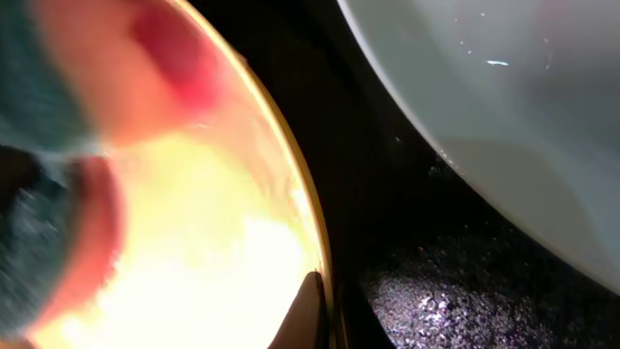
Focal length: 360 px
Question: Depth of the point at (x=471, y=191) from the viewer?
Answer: Roughly 8.4 centimeters.

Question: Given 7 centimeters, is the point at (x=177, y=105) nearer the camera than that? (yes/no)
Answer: No

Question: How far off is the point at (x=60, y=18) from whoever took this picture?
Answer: I'd say 10.8 centimeters.

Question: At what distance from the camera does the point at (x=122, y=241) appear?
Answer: I'd estimate 13.2 centimeters.

